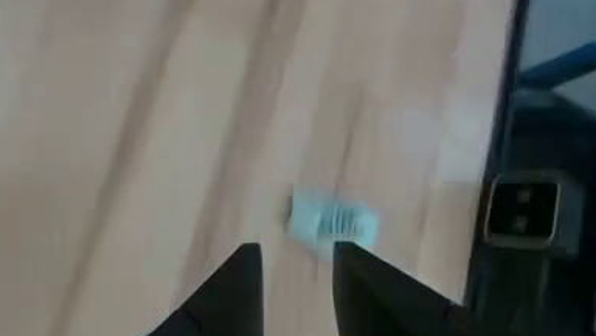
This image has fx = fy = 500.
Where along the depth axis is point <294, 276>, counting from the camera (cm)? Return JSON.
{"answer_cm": 26}

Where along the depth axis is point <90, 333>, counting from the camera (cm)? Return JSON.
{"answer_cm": 21}

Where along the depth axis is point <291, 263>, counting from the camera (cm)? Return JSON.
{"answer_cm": 26}

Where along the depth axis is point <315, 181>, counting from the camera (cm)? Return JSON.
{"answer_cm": 28}

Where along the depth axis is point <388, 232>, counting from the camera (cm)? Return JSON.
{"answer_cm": 30}

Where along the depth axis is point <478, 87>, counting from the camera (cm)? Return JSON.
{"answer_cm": 35}

